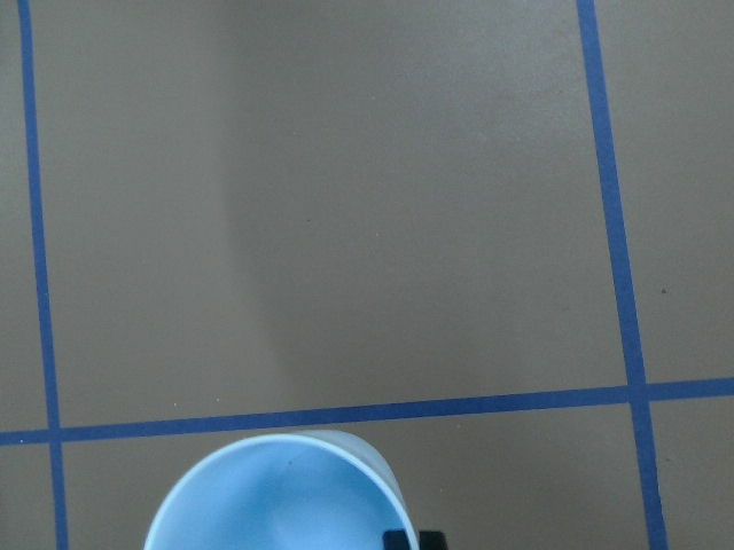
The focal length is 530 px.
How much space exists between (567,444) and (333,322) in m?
0.159

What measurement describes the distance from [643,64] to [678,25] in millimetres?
29

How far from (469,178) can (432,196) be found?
25 millimetres

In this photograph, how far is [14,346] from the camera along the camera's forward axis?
0.391m

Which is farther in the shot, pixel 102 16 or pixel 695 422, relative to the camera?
pixel 102 16

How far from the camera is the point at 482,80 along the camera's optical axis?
0.330 metres

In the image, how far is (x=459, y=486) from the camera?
32.2 cm

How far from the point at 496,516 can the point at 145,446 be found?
23.8 cm

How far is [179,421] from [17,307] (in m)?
0.154

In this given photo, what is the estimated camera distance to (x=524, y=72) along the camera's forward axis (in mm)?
325

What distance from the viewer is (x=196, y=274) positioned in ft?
1.193

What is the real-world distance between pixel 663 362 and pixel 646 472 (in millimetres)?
64

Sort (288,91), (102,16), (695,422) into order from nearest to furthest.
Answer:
(695,422) < (288,91) < (102,16)

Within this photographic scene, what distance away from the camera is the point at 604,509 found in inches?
12.01

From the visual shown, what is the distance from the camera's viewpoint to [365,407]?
0.336 m

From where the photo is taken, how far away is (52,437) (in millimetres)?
382

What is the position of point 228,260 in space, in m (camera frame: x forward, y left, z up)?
(0.359, 0.094, 0.009)

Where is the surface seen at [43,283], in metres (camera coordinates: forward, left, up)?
(0.388, 0.239, -0.008)

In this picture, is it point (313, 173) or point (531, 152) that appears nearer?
point (531, 152)

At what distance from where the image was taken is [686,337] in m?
0.300

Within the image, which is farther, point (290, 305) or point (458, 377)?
point (290, 305)

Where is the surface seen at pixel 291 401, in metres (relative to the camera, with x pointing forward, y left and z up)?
(0.346, 0.049, -0.084)

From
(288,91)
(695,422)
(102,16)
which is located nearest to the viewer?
(695,422)
